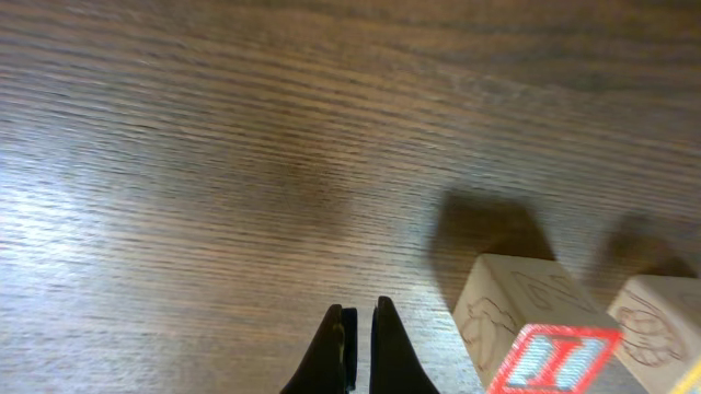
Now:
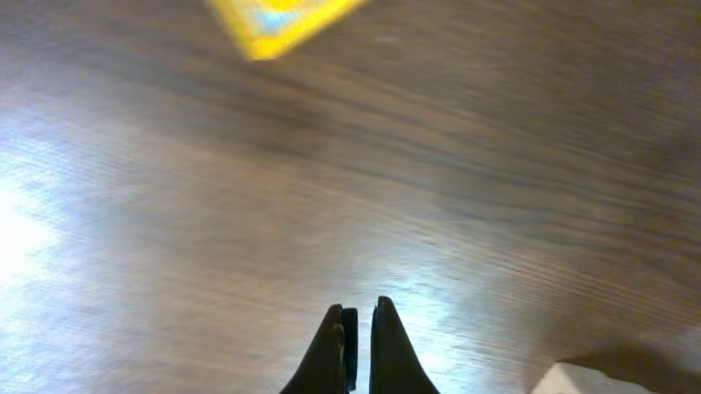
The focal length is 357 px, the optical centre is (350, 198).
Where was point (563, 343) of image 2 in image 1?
[624, 251]
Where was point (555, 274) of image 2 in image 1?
[606, 148]
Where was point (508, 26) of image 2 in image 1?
out of view
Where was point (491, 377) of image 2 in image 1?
hidden
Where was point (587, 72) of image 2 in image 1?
out of view
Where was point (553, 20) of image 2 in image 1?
out of view
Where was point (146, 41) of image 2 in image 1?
out of view
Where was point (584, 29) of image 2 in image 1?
out of view
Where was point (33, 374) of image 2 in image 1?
out of view
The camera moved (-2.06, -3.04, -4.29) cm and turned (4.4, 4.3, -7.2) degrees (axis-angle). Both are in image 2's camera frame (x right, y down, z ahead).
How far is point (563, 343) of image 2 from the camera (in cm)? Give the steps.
In image 1: (624, 251)
Lens distortion: small
With the camera's turn undone = (624, 251) rotated by (-4.4, -4.3, 7.2) degrees = (578, 307)
Disparity in y = 307 − 343 = -36 px
Pixels from centre = 307 − 198 = 109 px
Depth = (focal length × move down − pixels from centre × move ahead) / disparity = (357 × (-3.04) − 109 × (-4.29)) / (-36) = (-1085.28 − (-467.61)) / (-36) = -617.67 / (-36) = 17.2 cm
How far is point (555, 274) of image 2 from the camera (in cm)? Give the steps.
In image 1: (606, 148)
Lens distortion: small
With the camera's turn undone = (606, 148) rotated by (-4.4, -4.3, 7.2) degrees = (569, 206)
Disparity in y = 206 − 274 = -68 px
Pixels from centre = 206 − 198 = 8 px
Depth = (focal length × move down − pixels from centre × move ahead) / disparity = (357 × (-3.04) − 8 × (-4.29)) / (-68) = (-1085.28 − (-34.32)) / (-68) = -1050.96 / (-68) = 15.5 cm
